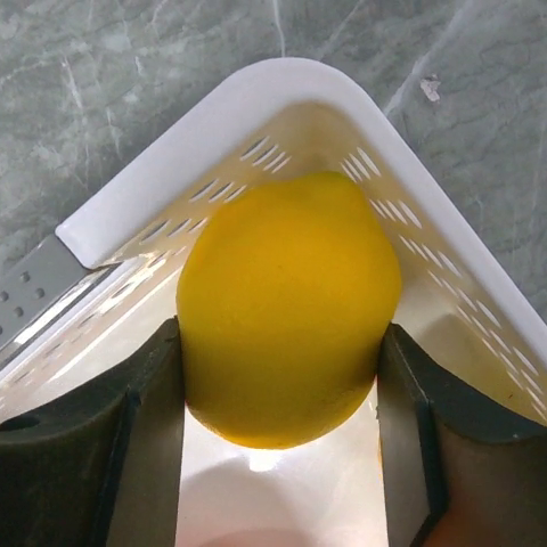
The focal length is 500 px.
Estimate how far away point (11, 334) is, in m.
0.102
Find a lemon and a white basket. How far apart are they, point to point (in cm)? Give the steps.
Lemon: pixel (287, 295), depth ≈ 11.9 cm
White basket: pixel (287, 122), depth ≈ 10.1 cm
Offset across the image ≈ 3.6 cm
Depth offset = 11.9 - 10.1 = 1.8 cm
Total distance = √(offset across the image² + depth offset²) = √(3.6² + 1.8²) = 4.0 cm
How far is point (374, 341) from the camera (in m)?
0.128
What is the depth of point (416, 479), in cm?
8.6
